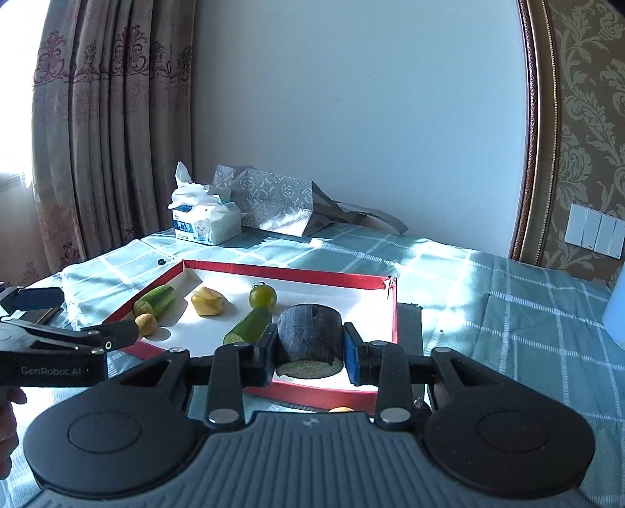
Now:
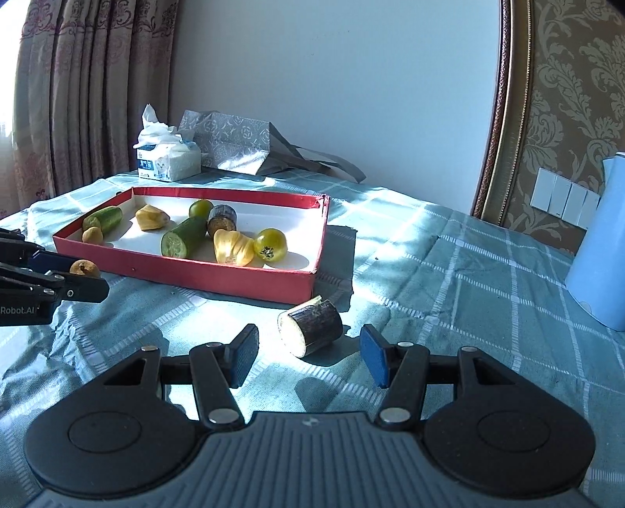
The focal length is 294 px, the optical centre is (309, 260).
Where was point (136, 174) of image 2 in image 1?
[172, 234]
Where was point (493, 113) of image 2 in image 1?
[527, 154]
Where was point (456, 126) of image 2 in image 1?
[489, 167]
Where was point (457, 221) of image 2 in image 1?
[501, 271]
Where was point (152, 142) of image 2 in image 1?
[188, 203]
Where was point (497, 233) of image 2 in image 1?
[537, 277]
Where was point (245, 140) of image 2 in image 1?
[286, 199]
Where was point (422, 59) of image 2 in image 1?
[451, 100]
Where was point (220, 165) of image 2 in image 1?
[261, 225]
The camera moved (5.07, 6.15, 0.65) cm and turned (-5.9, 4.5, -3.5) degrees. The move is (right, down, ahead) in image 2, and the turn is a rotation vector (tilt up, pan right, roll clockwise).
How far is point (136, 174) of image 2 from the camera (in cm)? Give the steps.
Match in image 1: (172, 234)
Lens distortion: too large to triangulate
Estimated depth ≈ 60.7 cm
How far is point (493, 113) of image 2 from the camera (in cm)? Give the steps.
Match in image 1: (527, 154)
Lens distortion: too large to triangulate
Estimated depth ≈ 46.4 cm
